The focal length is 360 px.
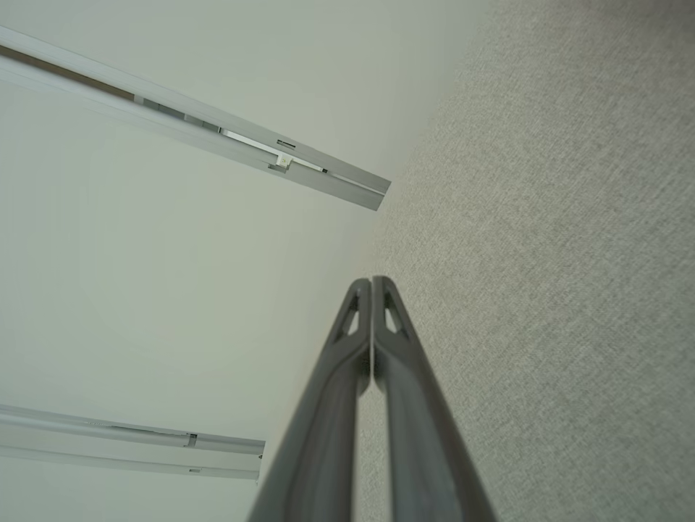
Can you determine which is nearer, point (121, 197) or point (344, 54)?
point (344, 54)

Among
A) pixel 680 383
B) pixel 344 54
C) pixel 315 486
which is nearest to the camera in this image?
pixel 315 486

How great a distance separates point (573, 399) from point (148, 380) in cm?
114.9

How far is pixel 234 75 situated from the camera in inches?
24.64

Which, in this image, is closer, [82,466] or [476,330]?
[476,330]

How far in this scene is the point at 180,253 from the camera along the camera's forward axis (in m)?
0.810

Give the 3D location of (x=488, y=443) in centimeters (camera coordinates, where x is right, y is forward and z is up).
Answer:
(7.3, 18.1, -9.4)

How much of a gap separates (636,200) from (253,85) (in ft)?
2.105

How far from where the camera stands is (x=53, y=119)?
2.073 feet

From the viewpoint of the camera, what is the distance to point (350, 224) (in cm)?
81.2

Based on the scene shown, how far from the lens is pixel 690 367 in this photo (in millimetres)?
115

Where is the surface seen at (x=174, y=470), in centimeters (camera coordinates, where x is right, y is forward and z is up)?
(-54.6, 112.4, -65.8)

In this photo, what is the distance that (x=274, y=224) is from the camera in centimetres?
79.6

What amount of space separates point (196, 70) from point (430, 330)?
0.615 meters

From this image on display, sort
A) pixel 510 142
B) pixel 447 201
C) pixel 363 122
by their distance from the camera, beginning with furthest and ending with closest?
pixel 363 122, pixel 447 201, pixel 510 142

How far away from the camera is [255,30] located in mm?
590

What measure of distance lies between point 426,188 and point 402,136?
0.427m

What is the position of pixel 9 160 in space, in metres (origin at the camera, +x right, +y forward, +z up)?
(-0.633, 0.660, 0.188)

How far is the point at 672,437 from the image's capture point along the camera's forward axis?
115 millimetres

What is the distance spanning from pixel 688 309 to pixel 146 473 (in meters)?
1.362

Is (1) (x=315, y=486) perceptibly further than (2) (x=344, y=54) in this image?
No

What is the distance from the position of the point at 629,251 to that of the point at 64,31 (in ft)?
2.618

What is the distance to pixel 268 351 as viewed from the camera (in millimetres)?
1022
